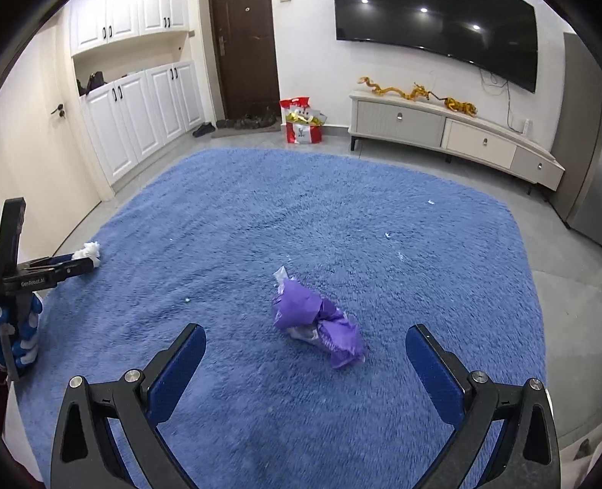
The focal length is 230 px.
Q: What's the camera depth reading for the crumpled purple wrapper near column 317, row 322?
A: 13.6 cm
Q: What's the camera depth reading for the point at column 287, row 381?
A: 13.1 cm
Q: What's the camera depth reading for the point at column 395, row 328?
A: 15.1 cm
Q: What's the camera depth reading for the point at column 322, row 91?
A: 151.3 cm
Q: What's the camera depth reading for the point at column 501, row 186?
A: 119.3 cm
Q: What's the camera depth reading for the point at column 433, row 259?
A: 19.1 cm
Q: Of the two, the point at column 185, row 141 and the point at column 262, row 206, which one is farther back?
A: the point at column 185, row 141
Q: Can you measure the crumpled purple wrapper near column 317, row 322 to the point at column 287, row 381?
A: 4.5 cm
